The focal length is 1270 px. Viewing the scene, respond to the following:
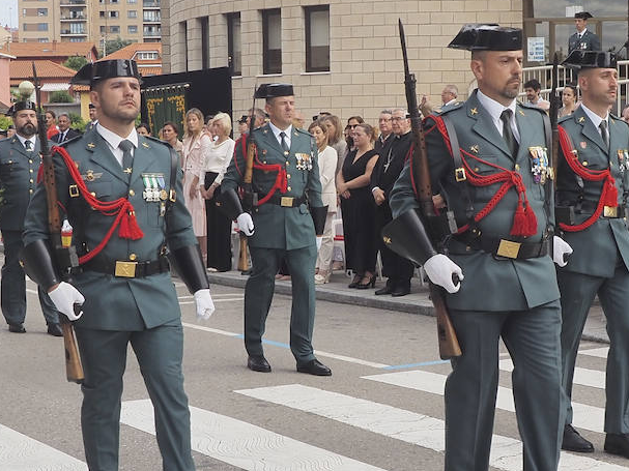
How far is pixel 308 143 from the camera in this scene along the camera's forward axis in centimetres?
1065

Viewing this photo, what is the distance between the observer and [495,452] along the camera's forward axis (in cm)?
701

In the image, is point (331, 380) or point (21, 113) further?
point (21, 113)

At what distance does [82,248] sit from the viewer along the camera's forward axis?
5941mm

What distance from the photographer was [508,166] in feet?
17.7

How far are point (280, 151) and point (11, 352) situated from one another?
3033 millimetres

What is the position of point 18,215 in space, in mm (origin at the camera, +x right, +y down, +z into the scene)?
(-2880, -191, 12787)

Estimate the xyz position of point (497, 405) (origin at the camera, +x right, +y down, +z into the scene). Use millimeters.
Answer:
(1231, 1144, 8478)

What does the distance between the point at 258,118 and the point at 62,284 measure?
9.87 meters

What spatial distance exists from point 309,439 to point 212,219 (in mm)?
11020

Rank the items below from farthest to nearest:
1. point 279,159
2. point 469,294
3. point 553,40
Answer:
point 553,40 → point 279,159 → point 469,294

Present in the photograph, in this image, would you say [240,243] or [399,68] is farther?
[399,68]

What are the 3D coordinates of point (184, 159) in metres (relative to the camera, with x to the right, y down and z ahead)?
(-1.76, -1.03, 17.69)

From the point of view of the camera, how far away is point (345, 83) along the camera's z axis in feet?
98.7

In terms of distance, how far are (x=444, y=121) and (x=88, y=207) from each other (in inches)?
66.1

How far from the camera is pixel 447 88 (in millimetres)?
14978

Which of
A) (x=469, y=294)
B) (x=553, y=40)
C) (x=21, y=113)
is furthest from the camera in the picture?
(x=553, y=40)

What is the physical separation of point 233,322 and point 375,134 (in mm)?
4617

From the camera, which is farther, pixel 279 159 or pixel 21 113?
pixel 21 113

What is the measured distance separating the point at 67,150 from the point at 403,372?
4.48m

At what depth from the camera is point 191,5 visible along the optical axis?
111ft

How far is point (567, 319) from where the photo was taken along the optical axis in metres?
6.77

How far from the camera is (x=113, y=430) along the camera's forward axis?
233 inches
